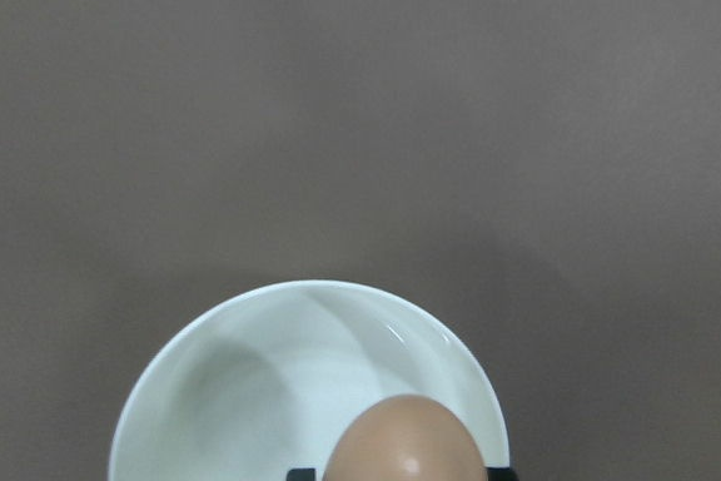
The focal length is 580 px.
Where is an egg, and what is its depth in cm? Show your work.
Position in the image: (408, 441)
Edge pixels: (341, 438), (472, 438)
Apparent size = 472 − 341 = 131 px
True size ≈ 3.6 cm
Depth = focal length × true size ÷ apparent size = 580 × 3.6 ÷ 131 = 15.9 cm
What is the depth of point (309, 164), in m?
0.196
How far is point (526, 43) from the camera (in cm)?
20.1
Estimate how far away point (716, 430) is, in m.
0.220
